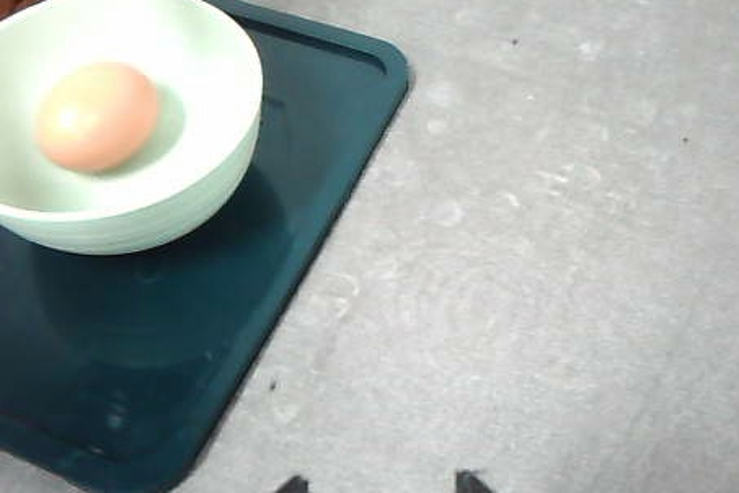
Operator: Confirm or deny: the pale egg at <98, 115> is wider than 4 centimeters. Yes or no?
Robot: Yes.
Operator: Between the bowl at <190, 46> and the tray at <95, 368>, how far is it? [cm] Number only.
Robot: 15.1
